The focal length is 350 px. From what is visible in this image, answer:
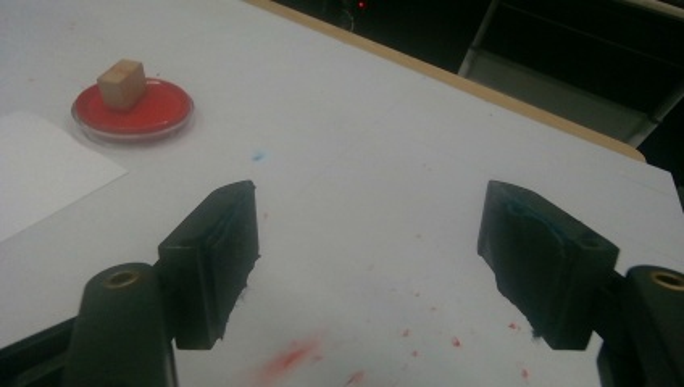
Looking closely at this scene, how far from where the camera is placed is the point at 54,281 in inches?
6.68

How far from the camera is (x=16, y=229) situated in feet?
0.61

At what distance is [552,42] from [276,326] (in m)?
1.66

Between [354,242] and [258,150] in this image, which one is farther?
[258,150]

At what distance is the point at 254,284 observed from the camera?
19.1 centimetres

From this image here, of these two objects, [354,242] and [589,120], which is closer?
[354,242]

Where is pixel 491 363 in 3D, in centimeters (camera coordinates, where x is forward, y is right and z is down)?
(18.7, 8.0, 9.2)

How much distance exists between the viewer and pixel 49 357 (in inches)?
2.21

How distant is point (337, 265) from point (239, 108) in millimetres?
176

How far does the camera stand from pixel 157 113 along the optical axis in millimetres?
258

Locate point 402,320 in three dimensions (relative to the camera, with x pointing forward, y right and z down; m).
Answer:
(0.195, 0.034, 0.071)

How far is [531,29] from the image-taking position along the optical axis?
1412 millimetres

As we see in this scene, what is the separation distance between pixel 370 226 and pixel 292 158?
83 millimetres

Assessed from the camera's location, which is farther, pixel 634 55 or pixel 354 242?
pixel 634 55

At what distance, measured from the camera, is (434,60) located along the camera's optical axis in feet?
5.60

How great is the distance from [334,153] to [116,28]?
28.9cm

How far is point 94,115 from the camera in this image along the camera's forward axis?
0.801ft

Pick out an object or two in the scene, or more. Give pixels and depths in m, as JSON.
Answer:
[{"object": "dish", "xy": [133, 110], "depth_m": 0.254}]
